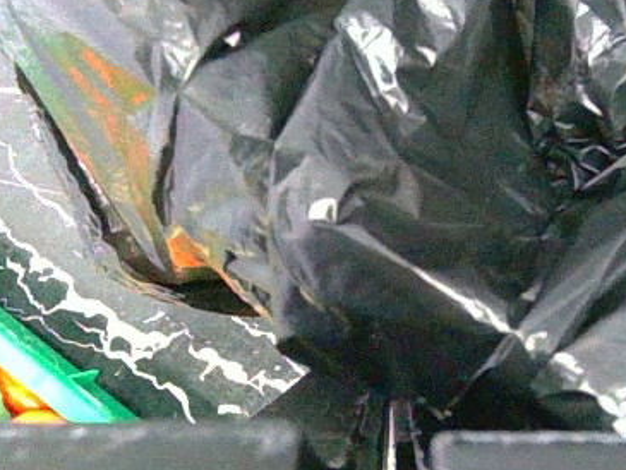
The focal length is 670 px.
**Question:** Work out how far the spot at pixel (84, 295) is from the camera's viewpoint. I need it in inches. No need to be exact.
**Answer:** 15

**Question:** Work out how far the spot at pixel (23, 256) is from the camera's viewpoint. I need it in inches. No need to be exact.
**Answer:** 15

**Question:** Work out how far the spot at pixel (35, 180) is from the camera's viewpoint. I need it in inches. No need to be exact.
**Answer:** 15

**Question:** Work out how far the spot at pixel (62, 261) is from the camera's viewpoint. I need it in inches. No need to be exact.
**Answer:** 15

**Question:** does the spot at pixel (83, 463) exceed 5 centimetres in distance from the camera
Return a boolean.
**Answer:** false

